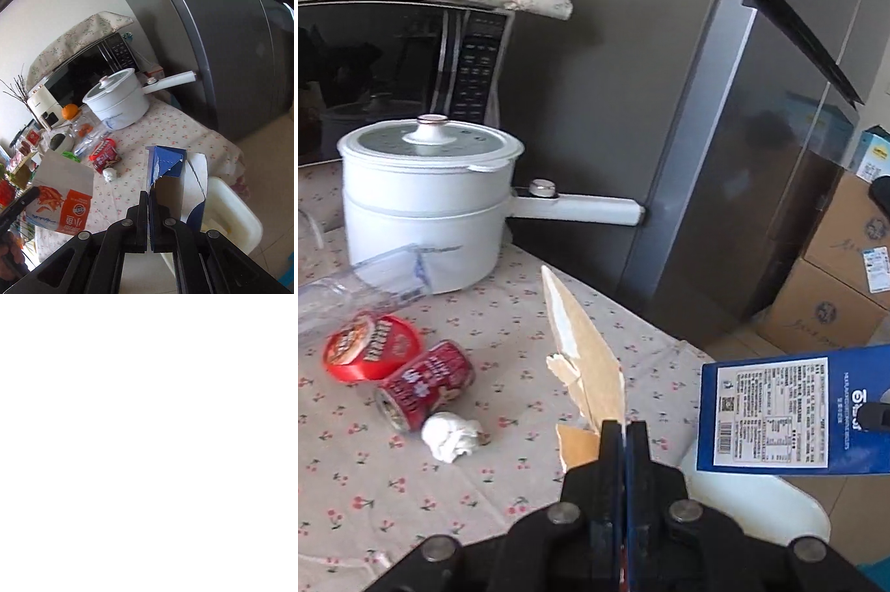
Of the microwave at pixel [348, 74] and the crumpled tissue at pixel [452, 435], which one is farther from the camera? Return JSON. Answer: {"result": "microwave"}
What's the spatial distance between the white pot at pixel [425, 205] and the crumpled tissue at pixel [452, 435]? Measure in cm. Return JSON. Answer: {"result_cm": 23.5}
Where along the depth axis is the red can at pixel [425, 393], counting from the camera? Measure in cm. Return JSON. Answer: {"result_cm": 30.0}
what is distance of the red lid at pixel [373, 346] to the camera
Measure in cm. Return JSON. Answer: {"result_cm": 33.7}
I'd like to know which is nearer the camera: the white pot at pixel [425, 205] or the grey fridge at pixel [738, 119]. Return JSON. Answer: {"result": "white pot"}
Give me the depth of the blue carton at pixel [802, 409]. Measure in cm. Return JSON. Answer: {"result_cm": 23.4}
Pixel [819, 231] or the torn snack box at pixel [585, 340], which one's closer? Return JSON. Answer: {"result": "torn snack box at pixel [585, 340]"}
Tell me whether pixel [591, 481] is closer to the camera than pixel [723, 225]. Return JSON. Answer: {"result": true}
